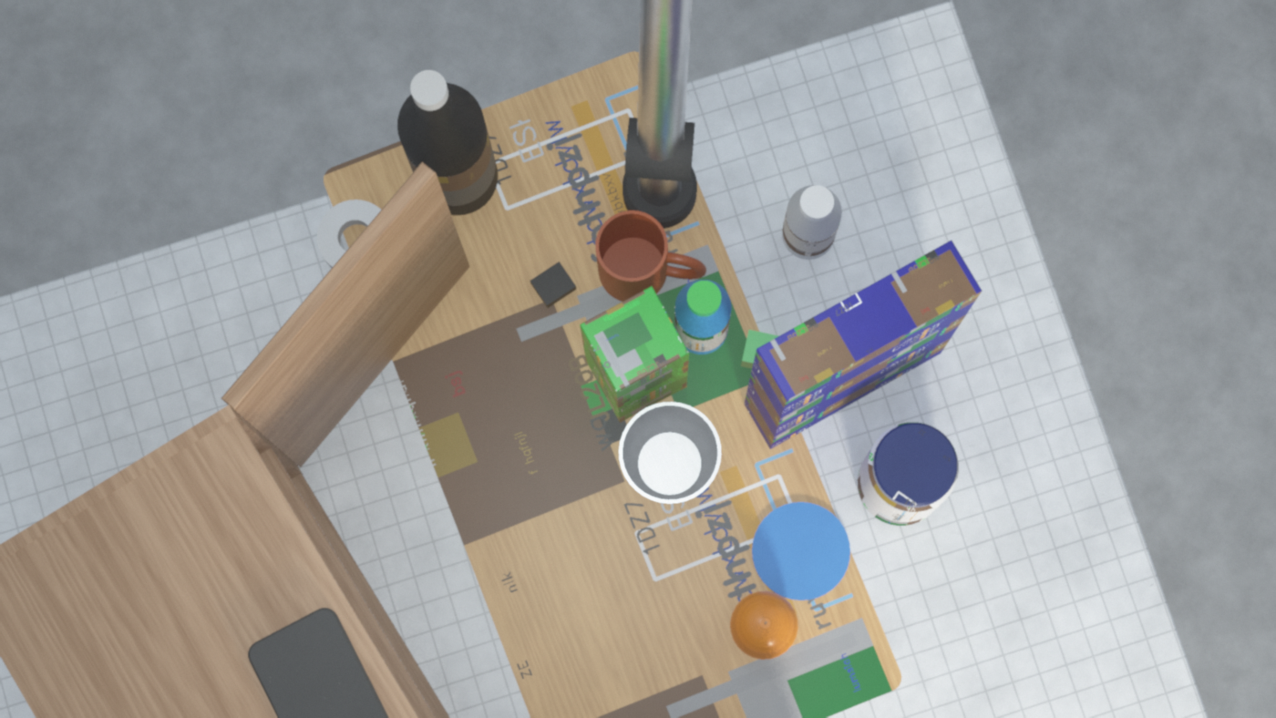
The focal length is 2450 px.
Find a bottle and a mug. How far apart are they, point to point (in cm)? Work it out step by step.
Bottle: pixel (811, 221), depth ≈ 219.2 cm
Mug: pixel (638, 256), depth ≈ 229.7 cm
Offset in the image plane ≈ 15.7 cm
Depth offset = 229.7 - 219.2 = 10.5 cm
Distance = sqrt(offset in the image plane^2 + depth offset^2) = sqrt(15.7^2 + 10.5^2) = 18.9 cm
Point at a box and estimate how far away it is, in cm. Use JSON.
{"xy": [859, 344], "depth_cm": 198.3}
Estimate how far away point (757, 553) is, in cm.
224.9
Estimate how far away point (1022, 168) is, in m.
2.96
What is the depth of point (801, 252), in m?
2.28
